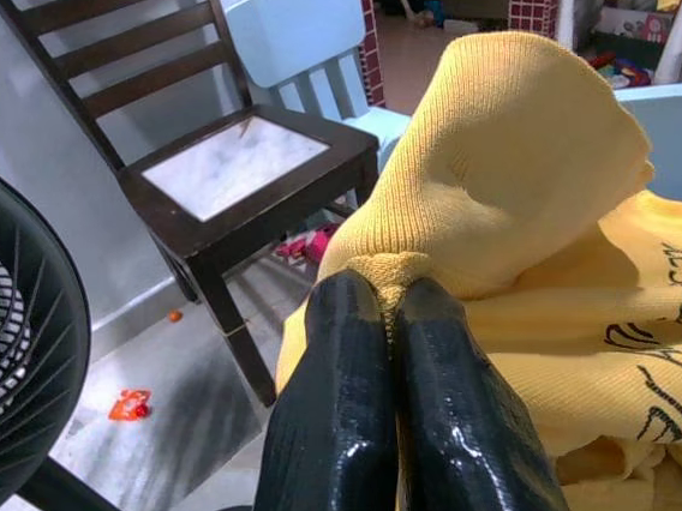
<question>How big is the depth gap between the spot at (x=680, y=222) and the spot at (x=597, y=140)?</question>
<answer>About 10 cm further away.</answer>
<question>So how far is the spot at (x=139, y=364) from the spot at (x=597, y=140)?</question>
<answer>The distance is about 118 cm.</answer>
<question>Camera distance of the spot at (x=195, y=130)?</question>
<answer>111 cm, roughly.</answer>
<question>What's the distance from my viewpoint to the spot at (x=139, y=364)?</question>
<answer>Roughly 113 cm from the viewpoint.</answer>
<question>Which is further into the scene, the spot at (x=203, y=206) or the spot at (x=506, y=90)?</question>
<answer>The spot at (x=203, y=206) is deeper.</answer>
